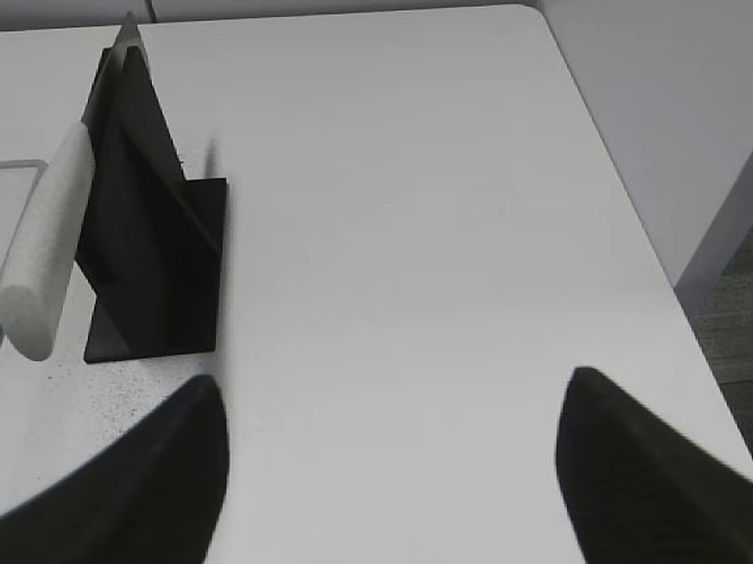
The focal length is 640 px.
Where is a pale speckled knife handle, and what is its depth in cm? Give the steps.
Pixel: (43, 245)
Endpoints: (16, 231), (76, 245)
Apparent size = √((76 − 16)² + (245 − 231)²) = 62 px
Real size ≈ 2.5 cm
Depth = focal length × real size ÷ apparent size = 640 × 2.5 ÷ 62 = 25.8 cm
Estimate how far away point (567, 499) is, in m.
0.12
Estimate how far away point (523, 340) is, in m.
0.41
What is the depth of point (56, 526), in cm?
7.3
